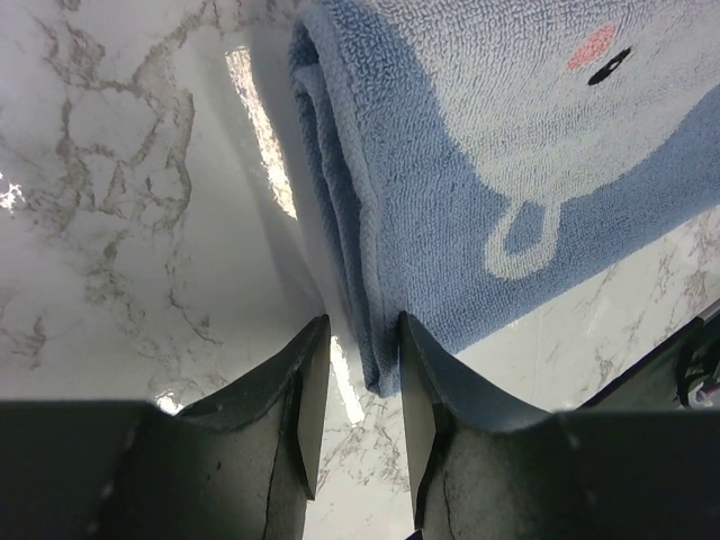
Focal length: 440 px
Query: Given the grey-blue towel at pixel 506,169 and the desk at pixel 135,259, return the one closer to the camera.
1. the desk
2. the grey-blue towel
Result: 1
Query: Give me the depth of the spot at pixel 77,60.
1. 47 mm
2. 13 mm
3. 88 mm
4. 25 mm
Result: 3
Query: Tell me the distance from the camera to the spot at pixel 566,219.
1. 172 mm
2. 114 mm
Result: 1
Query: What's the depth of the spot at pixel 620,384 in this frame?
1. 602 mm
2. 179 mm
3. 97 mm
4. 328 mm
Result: 4
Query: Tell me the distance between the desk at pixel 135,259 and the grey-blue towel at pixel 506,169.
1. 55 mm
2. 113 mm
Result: 2
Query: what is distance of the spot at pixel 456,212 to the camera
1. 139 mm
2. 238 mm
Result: 1
